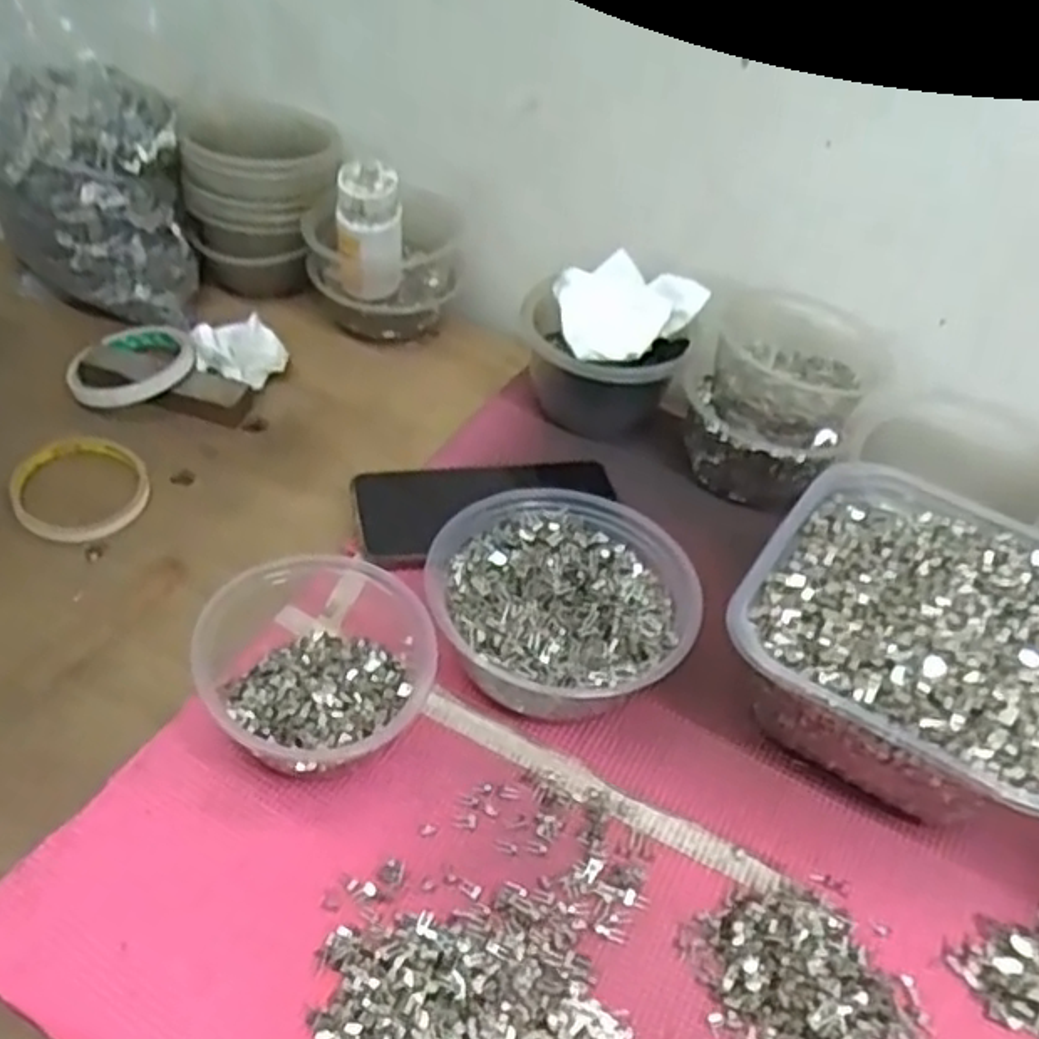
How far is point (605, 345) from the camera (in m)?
0.59
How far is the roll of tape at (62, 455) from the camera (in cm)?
59.6
